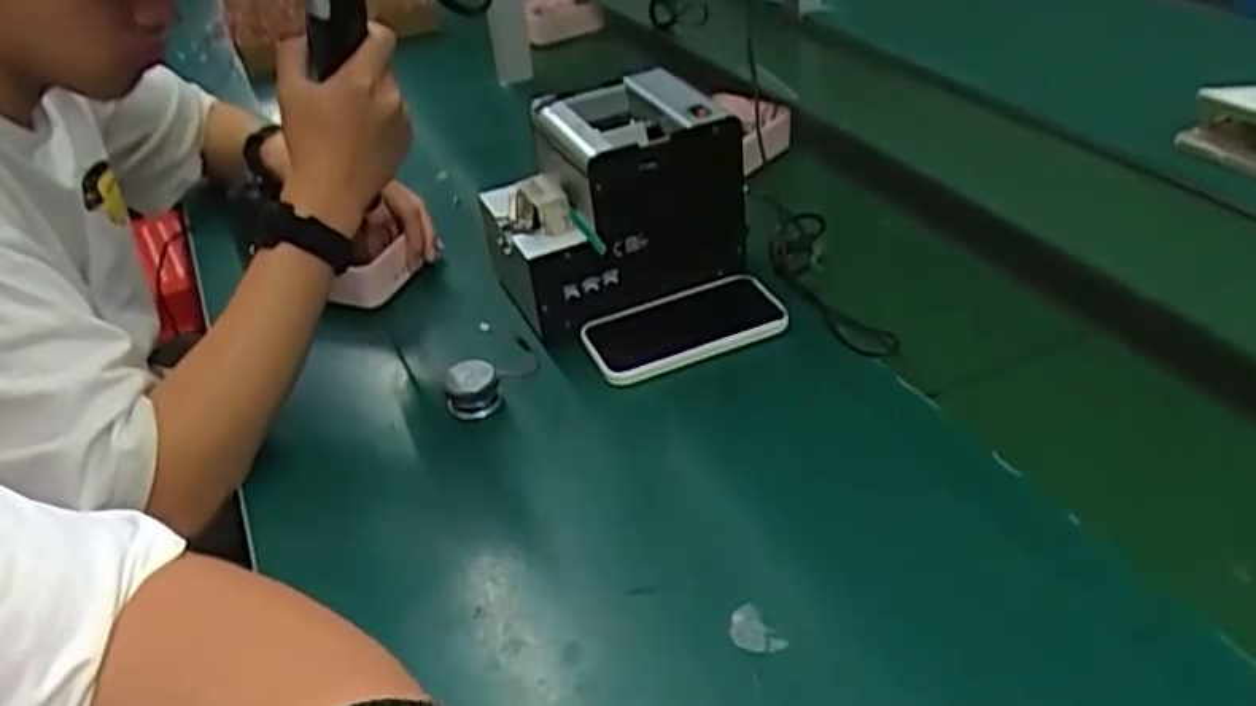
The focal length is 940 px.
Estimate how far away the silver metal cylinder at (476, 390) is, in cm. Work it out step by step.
Edges: (472, 358), (472, 420)
True span ~ 4.5 cm
Span in the image = 420 - 358 = 62 px
Depth = focal length * true span / span in the image = 940 * 4.5 / 62 = 68.2 cm
